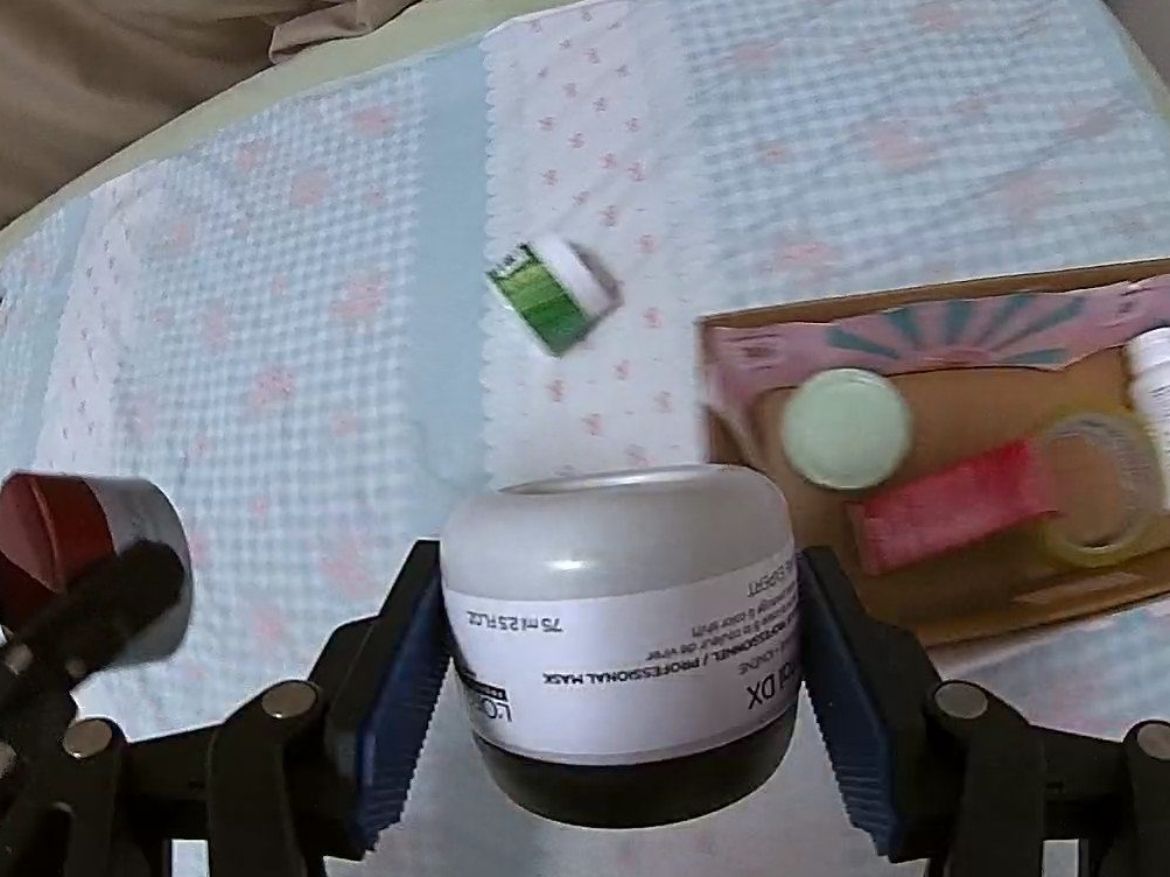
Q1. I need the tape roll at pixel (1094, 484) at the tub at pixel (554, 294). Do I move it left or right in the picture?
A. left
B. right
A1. A

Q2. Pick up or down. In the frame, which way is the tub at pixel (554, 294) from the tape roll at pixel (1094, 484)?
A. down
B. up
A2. B

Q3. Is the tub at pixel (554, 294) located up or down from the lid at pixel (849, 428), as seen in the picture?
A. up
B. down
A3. A

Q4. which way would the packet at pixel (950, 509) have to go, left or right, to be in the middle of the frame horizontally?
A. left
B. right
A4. A

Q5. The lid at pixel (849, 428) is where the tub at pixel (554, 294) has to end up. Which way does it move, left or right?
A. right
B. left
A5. A

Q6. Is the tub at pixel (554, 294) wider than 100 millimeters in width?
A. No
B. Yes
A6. A

